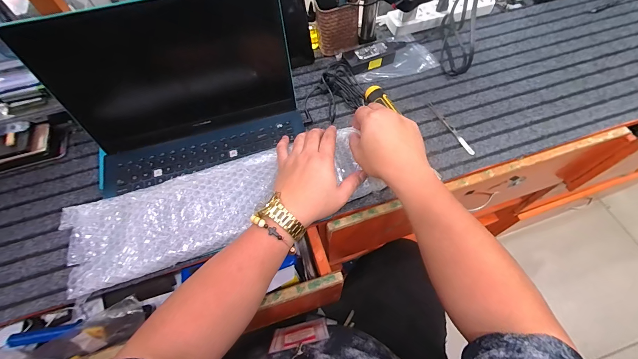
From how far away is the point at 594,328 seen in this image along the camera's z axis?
1051mm

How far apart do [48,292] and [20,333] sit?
0.161 m

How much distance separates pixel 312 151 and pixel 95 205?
1.174ft

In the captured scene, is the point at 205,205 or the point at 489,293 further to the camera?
the point at 205,205

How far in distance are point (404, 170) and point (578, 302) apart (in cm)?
118.0

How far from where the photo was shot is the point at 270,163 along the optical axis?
488 mm

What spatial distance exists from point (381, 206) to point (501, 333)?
237 millimetres

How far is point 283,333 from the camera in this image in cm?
52.1

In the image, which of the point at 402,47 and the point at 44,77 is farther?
the point at 402,47

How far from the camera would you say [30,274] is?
488 millimetres

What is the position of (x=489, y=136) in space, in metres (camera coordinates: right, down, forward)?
(0.319, -0.081, 0.560)

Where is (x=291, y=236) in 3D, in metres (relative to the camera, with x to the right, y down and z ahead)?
(-0.036, 0.076, 0.397)

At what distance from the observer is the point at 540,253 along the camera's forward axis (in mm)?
1162

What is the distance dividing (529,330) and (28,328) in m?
0.799

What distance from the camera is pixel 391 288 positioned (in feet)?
2.067

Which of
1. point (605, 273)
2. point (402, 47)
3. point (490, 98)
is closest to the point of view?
point (490, 98)

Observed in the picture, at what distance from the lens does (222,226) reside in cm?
45.5

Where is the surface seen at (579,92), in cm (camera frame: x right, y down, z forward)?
(53.2, -17.8, 61.1)

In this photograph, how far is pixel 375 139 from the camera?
1.334ft

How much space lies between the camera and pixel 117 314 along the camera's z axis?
1.846 feet

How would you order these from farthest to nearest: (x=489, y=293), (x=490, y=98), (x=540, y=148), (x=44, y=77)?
(x=490, y=98) > (x=540, y=148) > (x=44, y=77) > (x=489, y=293)

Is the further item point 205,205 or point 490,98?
point 490,98

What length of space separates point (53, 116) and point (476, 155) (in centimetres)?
82.9
